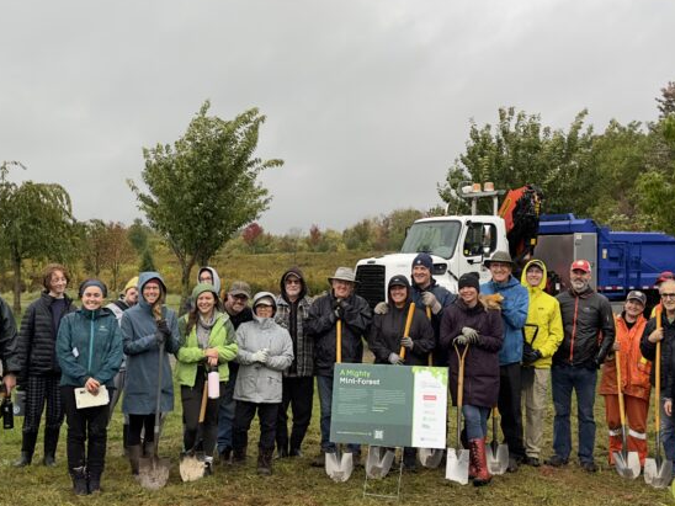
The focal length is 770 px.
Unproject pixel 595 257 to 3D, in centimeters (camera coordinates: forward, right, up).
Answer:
(1613, 528, -11)

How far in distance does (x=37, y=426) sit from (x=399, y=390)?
11.1 feet

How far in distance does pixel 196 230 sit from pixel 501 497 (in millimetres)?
16630

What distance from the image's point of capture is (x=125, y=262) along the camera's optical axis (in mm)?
36997

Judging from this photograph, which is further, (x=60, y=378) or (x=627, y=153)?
(x=627, y=153)

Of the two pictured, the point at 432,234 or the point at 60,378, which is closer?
the point at 60,378

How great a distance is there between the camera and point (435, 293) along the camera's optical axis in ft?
24.2

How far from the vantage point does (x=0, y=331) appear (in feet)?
19.9

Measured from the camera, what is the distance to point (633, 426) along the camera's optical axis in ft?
23.2

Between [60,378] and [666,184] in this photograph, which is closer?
[60,378]

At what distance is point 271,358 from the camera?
22.3 ft

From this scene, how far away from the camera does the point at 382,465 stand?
273 inches

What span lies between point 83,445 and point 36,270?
27.1 meters

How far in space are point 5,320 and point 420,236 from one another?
10.2 metres

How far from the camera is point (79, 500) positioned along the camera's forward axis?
19.5 feet

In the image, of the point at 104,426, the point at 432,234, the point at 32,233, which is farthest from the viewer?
the point at 32,233

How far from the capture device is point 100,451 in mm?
6194

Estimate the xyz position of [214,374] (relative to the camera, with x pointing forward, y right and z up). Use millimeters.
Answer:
(6555, -1063, -1054)

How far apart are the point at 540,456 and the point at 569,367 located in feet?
3.02

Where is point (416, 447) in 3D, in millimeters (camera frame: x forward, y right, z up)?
(6524, 665, -1649)

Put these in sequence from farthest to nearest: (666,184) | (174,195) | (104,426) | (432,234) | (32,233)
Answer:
(32,233) → (174,195) → (432,234) → (666,184) → (104,426)

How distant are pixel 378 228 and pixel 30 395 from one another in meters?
37.4

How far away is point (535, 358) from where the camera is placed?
720cm
